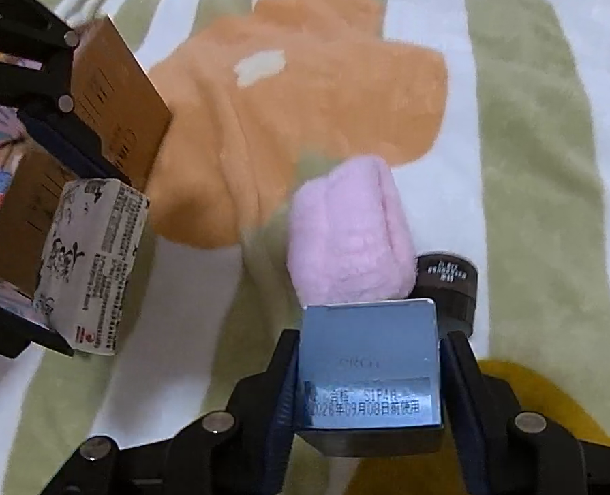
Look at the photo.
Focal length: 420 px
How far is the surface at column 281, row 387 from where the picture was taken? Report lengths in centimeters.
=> Roughly 8.9 centimeters.
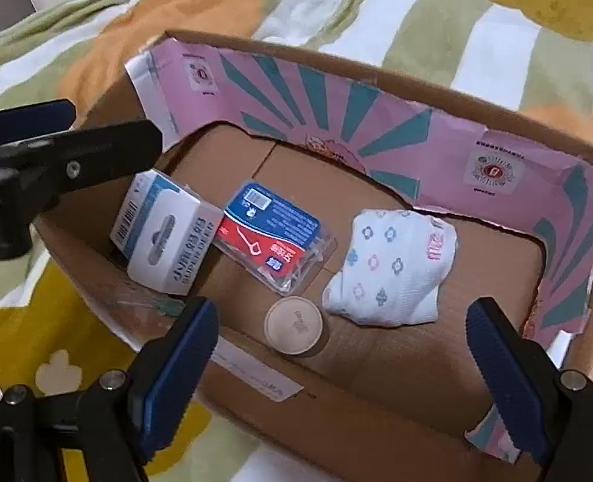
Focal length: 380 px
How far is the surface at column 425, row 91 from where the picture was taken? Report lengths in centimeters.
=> Roughly 16.3 centimeters.
